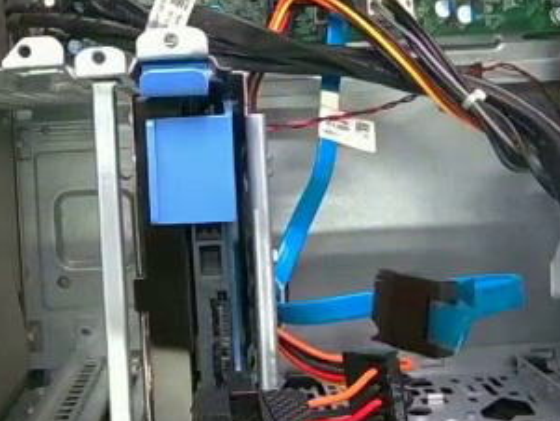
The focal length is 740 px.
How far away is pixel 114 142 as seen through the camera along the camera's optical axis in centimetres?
18.1

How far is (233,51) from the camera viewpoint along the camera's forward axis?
0.839 feet

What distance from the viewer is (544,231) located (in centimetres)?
35.4

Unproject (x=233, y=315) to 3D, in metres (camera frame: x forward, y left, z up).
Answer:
(0.192, 0.012, -0.027)

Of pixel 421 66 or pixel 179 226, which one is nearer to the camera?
pixel 179 226

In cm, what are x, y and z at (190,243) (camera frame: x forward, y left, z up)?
(18.7, 2.3, -0.8)

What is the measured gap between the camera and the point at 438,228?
0.35 m

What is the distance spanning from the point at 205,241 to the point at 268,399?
45 millimetres

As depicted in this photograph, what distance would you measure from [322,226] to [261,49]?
11.3 centimetres

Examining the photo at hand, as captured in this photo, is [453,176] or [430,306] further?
[453,176]

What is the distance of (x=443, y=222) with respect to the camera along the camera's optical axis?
0.35 m

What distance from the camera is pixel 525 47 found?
13.11 inches

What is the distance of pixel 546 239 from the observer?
0.35m

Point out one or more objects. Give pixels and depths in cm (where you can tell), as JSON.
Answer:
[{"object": "disk", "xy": [175, 161], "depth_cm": 17.9}, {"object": "blue data cable", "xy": [315, 209]}, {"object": "connector", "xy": [393, 397], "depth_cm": 20.3}]

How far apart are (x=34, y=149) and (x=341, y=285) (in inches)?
6.03

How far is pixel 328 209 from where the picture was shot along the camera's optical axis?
0.34 meters

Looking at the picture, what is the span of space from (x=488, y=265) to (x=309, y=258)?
0.08 meters
